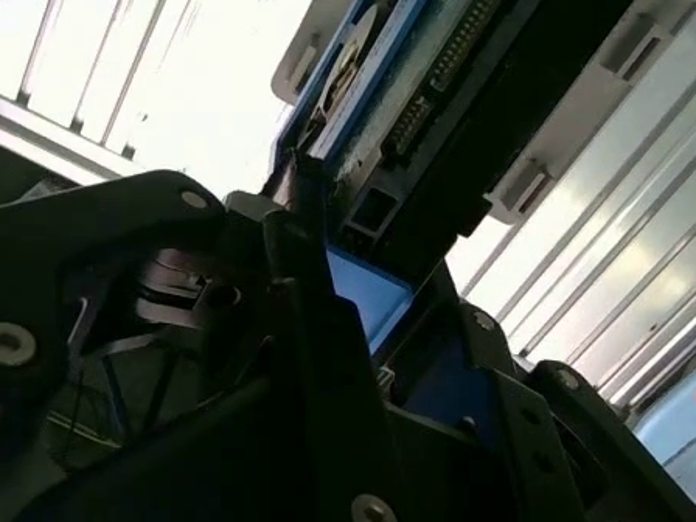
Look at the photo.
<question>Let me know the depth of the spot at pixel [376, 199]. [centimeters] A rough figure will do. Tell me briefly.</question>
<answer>The camera is 13 cm from the spot at pixel [376, 199].</answer>
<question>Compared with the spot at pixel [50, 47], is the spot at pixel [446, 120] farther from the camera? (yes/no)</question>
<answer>No</answer>
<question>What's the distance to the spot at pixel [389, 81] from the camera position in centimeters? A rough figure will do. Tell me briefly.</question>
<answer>The camera is 14 cm from the spot at pixel [389, 81].</answer>
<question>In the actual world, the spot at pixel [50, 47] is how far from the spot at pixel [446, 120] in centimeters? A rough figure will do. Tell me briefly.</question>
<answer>roughly 38 cm</answer>
